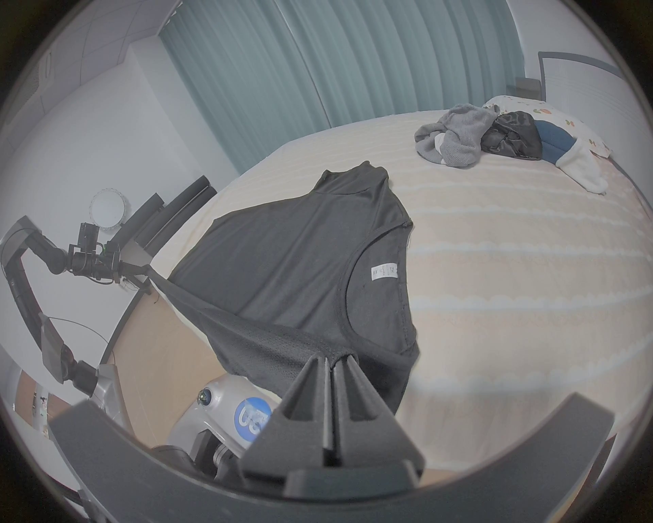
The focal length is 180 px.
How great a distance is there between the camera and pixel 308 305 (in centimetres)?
20.6

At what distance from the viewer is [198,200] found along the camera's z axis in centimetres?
188.4

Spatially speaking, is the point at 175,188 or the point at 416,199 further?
the point at 175,188

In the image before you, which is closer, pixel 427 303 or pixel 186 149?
pixel 427 303

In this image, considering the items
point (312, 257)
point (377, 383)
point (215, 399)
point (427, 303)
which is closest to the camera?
point (377, 383)

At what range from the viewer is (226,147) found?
6.518 ft

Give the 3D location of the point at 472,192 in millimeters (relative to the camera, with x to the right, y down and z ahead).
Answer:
(249, -116, 231)

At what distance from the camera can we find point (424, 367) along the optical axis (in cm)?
12.5

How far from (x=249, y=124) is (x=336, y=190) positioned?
2125mm

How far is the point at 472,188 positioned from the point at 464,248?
0.152 m

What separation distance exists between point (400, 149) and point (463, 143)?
0.199 meters

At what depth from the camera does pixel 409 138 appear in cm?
48.1

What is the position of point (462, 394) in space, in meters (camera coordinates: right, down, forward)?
(0.110, 0.107, 0.098)

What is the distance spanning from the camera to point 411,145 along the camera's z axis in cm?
43.0

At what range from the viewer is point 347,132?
0.839 m

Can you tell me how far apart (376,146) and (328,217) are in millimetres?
399

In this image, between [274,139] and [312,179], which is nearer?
[312,179]

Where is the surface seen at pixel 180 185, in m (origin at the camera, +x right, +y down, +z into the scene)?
(-1.857, -0.971, 1.738)

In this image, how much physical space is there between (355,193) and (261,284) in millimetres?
236

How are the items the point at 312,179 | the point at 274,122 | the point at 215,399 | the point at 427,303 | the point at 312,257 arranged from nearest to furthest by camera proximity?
the point at 427,303 → the point at 312,257 → the point at 215,399 → the point at 312,179 → the point at 274,122

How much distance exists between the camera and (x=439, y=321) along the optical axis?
145 millimetres

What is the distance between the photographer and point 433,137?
346 millimetres

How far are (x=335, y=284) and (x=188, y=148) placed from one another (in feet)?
8.989
